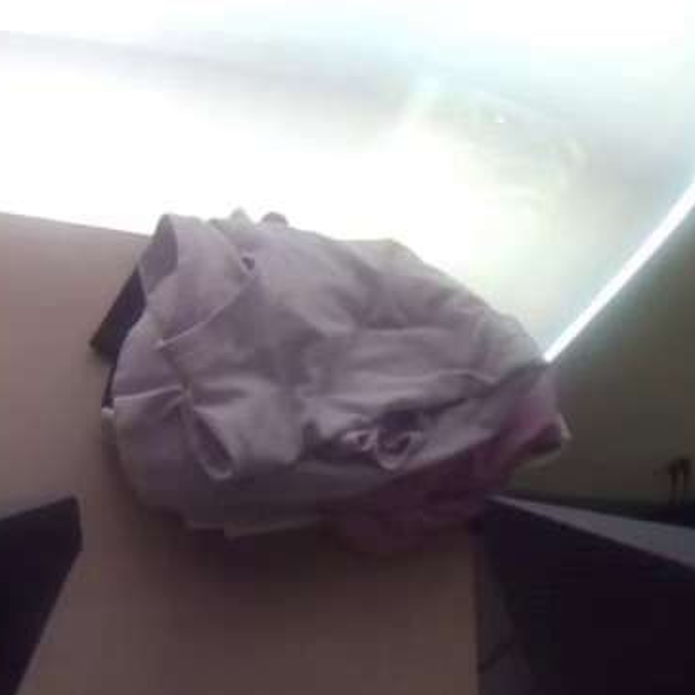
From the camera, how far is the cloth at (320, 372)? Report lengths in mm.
roughly 447 mm
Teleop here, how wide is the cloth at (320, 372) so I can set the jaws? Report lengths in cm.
roughly 29.0 cm
